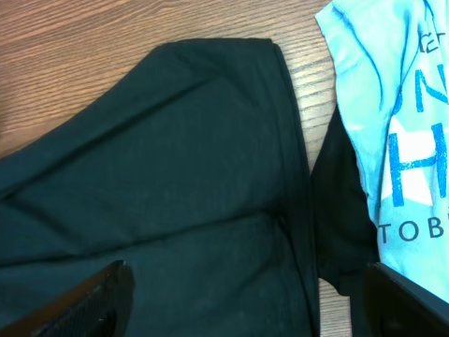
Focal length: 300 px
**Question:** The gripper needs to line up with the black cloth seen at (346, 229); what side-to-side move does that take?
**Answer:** Approximately 8.5 cm right.

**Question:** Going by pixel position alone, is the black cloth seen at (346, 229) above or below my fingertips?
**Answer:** The black cloth seen at (346, 229) appears above the fingertips in the 2D image.

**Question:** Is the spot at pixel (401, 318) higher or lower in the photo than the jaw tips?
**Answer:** In the photo, the spot at pixel (401, 318) appears lower than the jaw tips.

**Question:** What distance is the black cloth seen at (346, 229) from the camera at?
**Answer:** Around 26.1 cm.

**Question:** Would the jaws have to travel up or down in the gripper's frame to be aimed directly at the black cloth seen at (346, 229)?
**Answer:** Go down.

